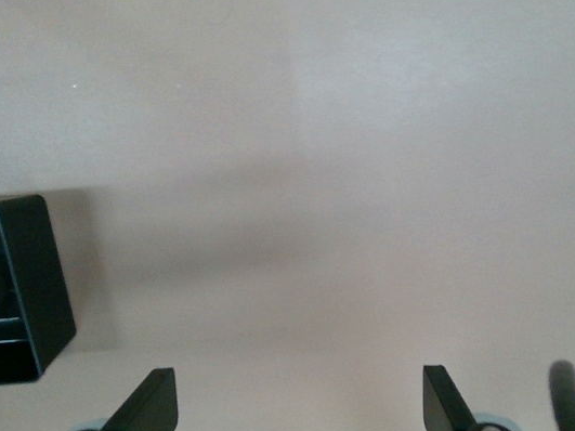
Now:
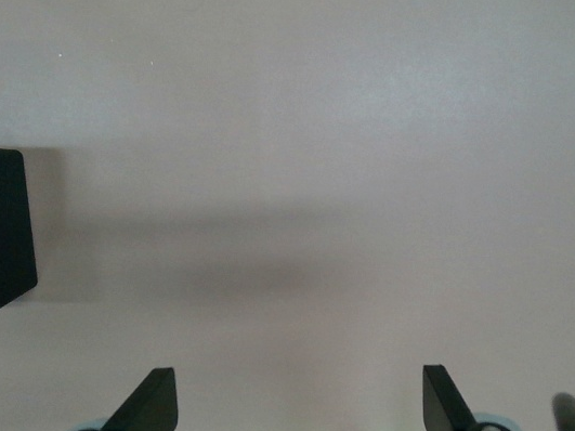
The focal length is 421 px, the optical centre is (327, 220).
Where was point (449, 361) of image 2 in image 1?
[515, 366]
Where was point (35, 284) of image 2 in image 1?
[74, 333]
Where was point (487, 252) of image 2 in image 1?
[550, 255]
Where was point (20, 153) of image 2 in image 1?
[42, 197]
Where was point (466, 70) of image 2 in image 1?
[522, 67]
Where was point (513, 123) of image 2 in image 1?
[574, 119]
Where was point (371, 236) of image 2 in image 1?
[429, 250]
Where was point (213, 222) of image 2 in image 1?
[260, 251]
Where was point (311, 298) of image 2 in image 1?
[369, 318]
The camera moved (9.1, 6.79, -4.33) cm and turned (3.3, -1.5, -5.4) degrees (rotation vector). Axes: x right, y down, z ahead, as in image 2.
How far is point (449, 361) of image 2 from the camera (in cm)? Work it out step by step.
Match in image 1: (515, 366)
Lens distortion: small
Corrected for the turn = (515, 366) rotated by (-3.3, 1.5, 5.4) degrees = (517, 414)
Parallax in x = 517 - 449 = 68 px
Pixels from centre = 517 - 327 = 190 px
Depth = (focal length * move right - pixels from centre * move ahead) / parallax = (421 * 9.1 - 190 * (-4.33)) / 68 = (3831.1 - (-822.7)) / 68 = 4653.8 / 68 = 68.4 cm
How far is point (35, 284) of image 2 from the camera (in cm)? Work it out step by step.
Match in image 1: (74, 333)
Lens distortion: small
Corrected for the turn = (74, 333) rotated by (-3.3, 1.5, 5.4) degrees = (74, 333)
Parallax in y = 333 - 284 = 49 px
Pixels from centre = 333 - 220 = 113 px
Depth = (focal length * move down - pixels from centre * move ahead) / parallax = (421 * 6.79 - 113 * (-4.33)) / 49 = (2858.59 - (-489.29)) / 49 = 3347.88 / 49 = 68.3 cm
